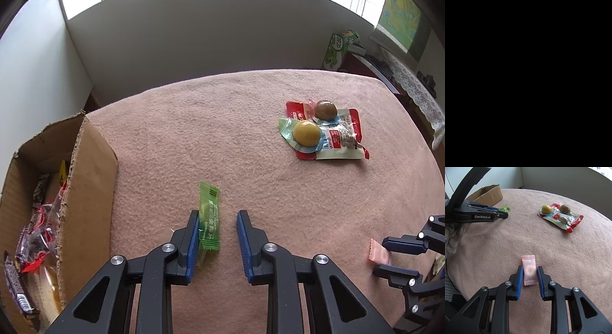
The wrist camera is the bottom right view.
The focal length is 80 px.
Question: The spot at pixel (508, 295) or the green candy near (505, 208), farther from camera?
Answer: The green candy near (505, 208)

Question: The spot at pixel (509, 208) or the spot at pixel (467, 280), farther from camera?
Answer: The spot at pixel (509, 208)

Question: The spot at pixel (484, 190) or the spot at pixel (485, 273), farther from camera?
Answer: The spot at pixel (484, 190)

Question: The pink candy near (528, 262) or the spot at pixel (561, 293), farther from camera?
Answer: The pink candy near (528, 262)

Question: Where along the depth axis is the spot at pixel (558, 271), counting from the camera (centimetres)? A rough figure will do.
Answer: 12 cm

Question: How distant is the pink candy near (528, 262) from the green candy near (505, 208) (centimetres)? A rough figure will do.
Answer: 17 cm

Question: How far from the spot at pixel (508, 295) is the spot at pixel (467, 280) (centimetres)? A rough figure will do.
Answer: 13 cm

